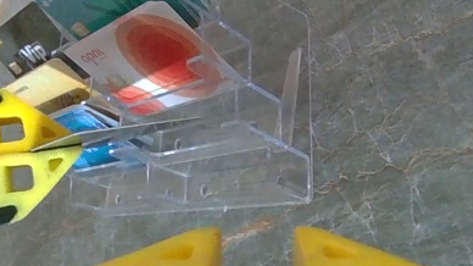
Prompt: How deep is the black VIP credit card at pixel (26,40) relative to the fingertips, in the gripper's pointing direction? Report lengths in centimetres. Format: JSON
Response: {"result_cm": 21.1}

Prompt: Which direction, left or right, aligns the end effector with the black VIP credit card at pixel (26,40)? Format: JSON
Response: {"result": "left"}

